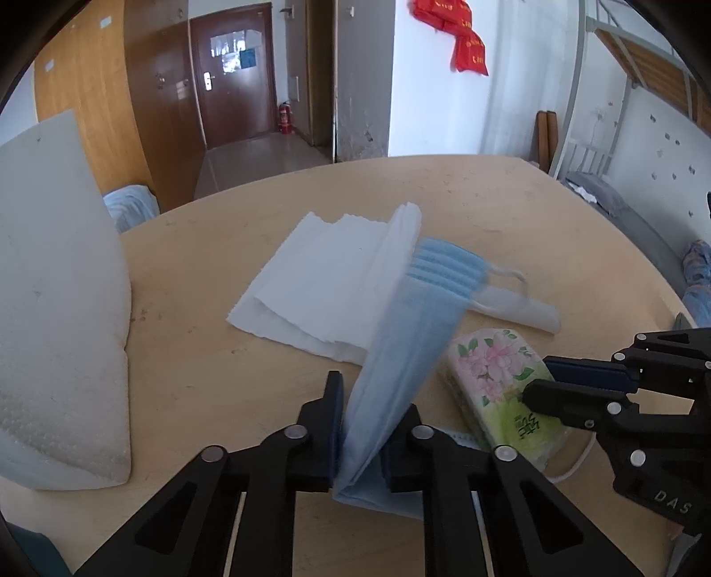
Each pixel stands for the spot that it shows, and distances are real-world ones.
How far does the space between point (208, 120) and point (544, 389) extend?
398.2cm

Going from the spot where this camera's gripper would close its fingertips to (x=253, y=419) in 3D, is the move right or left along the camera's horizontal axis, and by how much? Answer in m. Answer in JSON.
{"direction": "left", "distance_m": 0.050}

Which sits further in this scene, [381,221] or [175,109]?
[175,109]

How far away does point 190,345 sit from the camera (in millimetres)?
142

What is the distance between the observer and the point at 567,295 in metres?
0.172

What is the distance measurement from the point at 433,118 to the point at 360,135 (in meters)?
0.503

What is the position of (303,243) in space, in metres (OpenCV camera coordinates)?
(-0.038, -0.047, 0.190)

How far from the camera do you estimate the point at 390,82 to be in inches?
40.58

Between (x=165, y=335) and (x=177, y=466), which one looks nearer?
(x=177, y=466)

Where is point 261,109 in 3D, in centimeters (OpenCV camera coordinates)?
(-125.9, -262.5, 272.6)

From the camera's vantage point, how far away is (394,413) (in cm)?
6.9

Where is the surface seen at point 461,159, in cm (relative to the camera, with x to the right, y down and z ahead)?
(15.7, -22.6, 34.6)

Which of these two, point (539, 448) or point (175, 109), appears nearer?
point (539, 448)

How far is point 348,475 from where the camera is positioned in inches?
2.77

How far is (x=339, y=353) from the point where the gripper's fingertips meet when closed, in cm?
1.7

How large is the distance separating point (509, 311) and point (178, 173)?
211.3 centimetres

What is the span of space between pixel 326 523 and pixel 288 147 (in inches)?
124.26

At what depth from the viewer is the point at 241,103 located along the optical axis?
2552 millimetres

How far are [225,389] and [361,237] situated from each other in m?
0.140

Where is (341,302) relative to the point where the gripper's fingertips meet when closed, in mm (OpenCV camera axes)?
(-9, -38, 27)

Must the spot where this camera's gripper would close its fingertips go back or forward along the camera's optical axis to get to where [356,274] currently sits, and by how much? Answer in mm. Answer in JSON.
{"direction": "forward", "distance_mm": 42}

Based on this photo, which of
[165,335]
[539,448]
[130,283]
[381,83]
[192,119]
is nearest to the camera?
[539,448]

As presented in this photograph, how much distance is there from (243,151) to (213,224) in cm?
318.0

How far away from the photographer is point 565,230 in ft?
0.781

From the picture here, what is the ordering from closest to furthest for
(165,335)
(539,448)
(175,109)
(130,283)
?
(539,448)
(165,335)
(130,283)
(175,109)

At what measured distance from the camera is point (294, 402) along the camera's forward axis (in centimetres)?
12.4

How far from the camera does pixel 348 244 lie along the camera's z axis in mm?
193
